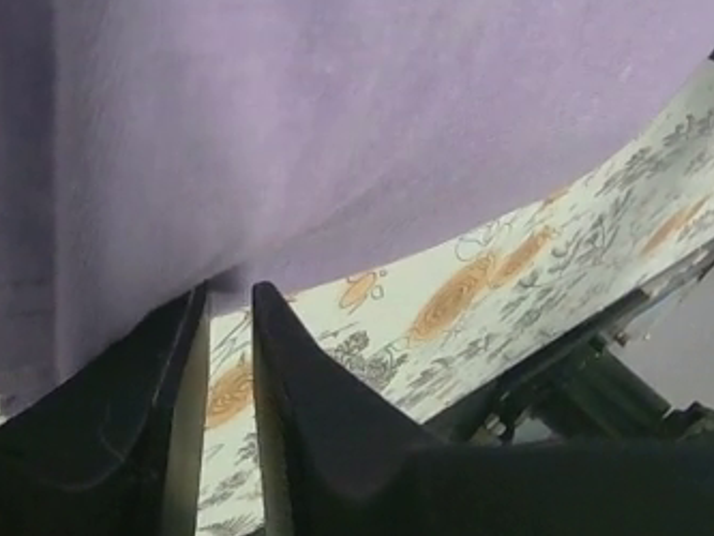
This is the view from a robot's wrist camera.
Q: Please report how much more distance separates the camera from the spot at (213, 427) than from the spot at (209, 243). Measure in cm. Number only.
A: 10.6
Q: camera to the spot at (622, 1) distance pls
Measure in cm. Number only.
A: 17.4
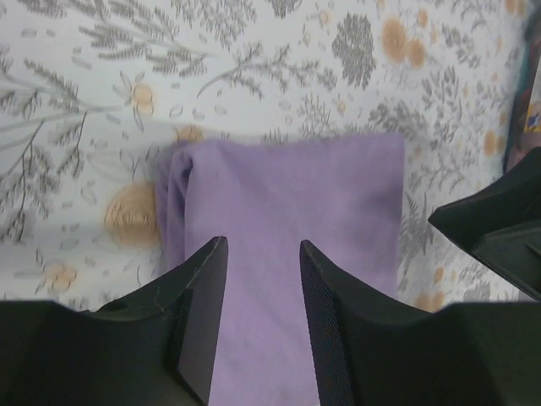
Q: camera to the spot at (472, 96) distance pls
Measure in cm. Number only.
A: 42.9
